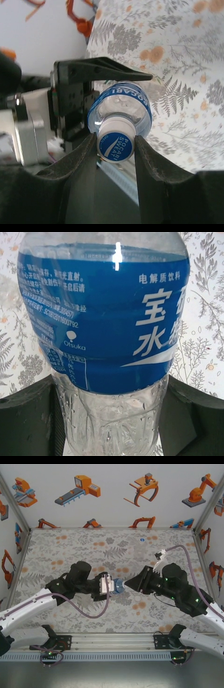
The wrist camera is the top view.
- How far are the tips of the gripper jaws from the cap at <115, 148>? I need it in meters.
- 0.039 meters
